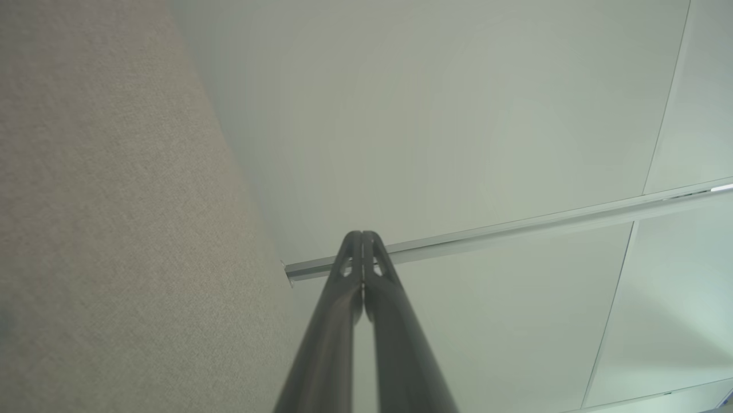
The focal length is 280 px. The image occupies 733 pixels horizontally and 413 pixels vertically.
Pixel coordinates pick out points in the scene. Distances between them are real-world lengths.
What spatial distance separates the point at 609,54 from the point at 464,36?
0.677 feet

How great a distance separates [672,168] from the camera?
1.473ft

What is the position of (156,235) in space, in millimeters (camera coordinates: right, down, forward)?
(-148, 25, 195)

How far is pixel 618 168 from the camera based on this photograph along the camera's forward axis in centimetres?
45.0

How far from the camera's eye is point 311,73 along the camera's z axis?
45.7 centimetres

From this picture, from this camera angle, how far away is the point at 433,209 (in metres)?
0.512

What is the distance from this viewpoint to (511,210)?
49.1 cm

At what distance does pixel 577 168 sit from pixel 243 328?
20.90 inches

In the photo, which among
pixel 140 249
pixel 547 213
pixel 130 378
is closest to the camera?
pixel 130 378

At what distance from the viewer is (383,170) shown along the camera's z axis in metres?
0.498

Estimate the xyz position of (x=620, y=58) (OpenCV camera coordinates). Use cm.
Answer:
(36.5, -20.2, 38.3)

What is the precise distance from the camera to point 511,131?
431 millimetres

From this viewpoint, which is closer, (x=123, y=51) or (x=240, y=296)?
(x=123, y=51)

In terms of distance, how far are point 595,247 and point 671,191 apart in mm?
161

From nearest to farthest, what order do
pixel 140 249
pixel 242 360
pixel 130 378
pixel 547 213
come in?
pixel 130 378
pixel 140 249
pixel 242 360
pixel 547 213

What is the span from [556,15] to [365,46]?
27.1cm

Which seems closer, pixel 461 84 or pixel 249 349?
pixel 249 349

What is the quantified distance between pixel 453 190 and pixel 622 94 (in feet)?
0.934

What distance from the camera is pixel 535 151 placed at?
1.448 feet

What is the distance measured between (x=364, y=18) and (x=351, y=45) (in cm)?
4.2

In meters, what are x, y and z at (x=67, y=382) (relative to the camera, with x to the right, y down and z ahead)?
(-0.146, 0.089, 0.126)

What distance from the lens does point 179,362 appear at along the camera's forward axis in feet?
0.627

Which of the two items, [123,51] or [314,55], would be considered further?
[314,55]
